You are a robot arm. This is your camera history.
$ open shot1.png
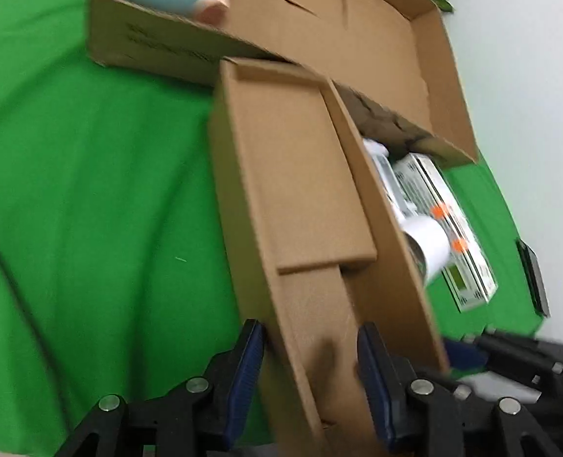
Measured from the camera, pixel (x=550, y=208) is 47.2 cm away.
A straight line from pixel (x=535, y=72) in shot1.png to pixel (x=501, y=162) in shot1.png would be 30.0 cm long.
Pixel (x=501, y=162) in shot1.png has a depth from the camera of 60.4 cm.
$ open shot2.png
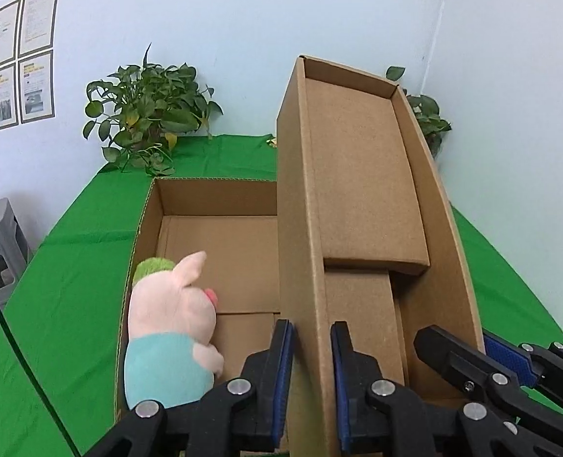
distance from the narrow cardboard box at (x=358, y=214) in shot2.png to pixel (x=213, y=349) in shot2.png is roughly 20.6 cm
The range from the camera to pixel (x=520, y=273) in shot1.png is 45.1 cm.
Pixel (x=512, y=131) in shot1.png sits 57.8 cm from the camera.
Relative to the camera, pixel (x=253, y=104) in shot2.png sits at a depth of 112.0 cm.
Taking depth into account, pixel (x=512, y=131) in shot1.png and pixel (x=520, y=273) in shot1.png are 38.9 cm apart.
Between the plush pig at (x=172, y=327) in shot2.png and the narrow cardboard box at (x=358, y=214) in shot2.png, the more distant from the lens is the plush pig.
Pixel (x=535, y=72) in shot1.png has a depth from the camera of 50.4 cm.
